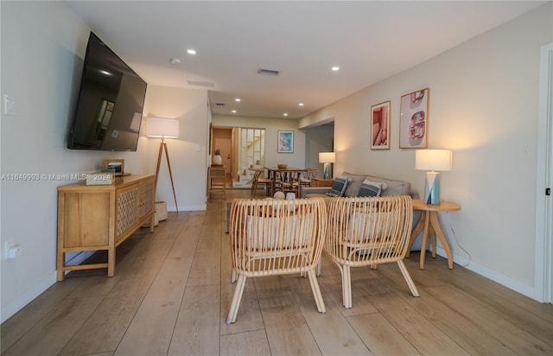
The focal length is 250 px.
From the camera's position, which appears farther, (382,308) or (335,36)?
(335,36)

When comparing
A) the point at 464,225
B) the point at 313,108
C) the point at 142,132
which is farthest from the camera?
the point at 313,108

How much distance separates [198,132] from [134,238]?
88.6 inches

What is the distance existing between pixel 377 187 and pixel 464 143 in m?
1.05

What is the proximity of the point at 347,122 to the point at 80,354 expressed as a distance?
4833 mm

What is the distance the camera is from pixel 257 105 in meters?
5.98

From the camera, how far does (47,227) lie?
1946mm

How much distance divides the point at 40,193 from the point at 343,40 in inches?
117

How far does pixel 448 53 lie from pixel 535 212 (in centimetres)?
185

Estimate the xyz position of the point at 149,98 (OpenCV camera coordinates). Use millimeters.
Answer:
(-2291, -1421, 4484)

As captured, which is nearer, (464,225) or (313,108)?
(464,225)

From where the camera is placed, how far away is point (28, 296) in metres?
1.73

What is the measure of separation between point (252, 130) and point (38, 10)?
7601 millimetres

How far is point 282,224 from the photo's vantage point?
62.1 inches

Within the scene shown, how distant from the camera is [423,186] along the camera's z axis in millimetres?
3102

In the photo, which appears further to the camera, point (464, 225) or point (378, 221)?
point (464, 225)

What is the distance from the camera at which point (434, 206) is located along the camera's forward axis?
248 cm

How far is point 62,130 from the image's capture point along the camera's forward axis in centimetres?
209

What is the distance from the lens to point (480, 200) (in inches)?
95.3

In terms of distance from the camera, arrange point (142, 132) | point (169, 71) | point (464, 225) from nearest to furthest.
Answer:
point (464, 225) → point (169, 71) → point (142, 132)

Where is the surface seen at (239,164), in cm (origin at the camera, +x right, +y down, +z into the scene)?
(-134, -49, 911)

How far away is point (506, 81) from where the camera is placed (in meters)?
2.20

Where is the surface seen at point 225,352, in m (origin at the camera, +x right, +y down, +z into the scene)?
(-0.27, 0.93, 1.34)
